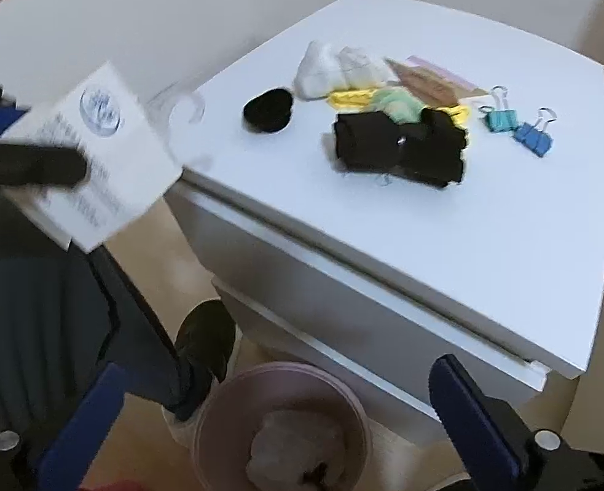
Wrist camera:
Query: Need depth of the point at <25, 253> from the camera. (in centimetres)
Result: 23 cm
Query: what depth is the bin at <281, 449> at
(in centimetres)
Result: 53 cm
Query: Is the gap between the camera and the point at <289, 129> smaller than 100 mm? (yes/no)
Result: no
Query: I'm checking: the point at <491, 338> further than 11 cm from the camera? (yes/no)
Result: yes
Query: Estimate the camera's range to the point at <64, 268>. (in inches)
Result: 10 in
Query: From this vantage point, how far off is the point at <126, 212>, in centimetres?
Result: 15 cm
